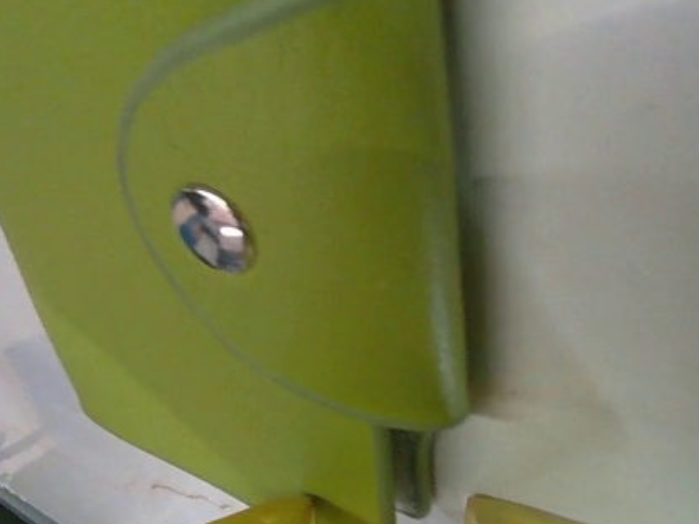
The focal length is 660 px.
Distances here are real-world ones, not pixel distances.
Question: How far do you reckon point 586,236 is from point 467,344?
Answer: Just about 2.1 centimeters.

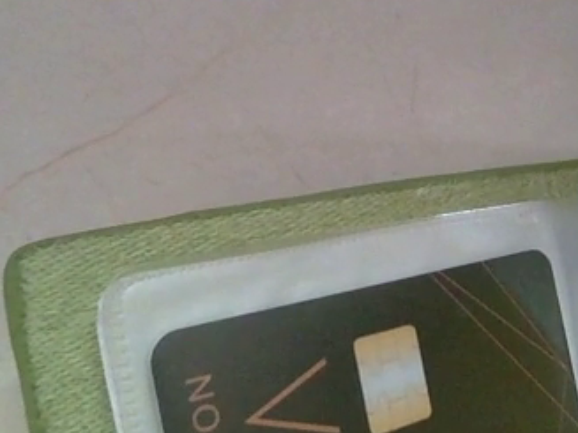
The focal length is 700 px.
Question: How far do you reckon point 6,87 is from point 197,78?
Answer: Just about 2.7 centimeters.

